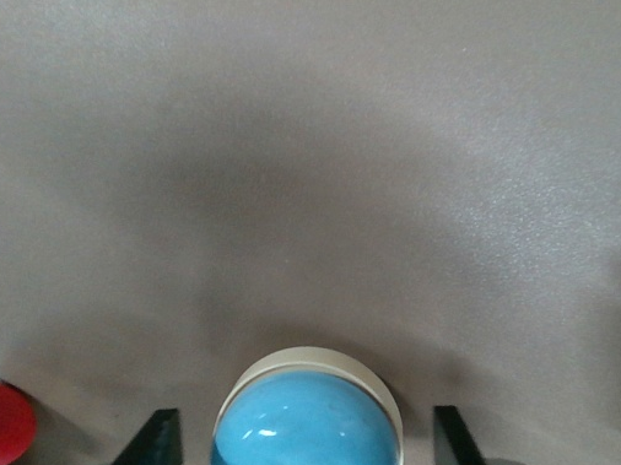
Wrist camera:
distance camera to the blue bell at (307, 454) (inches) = 5.1
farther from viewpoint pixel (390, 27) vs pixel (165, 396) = pixel (165, 396)
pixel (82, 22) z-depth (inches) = 6.2
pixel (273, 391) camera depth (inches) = 5.6
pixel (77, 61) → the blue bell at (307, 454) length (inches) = 5.6
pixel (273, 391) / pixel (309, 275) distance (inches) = 1.5
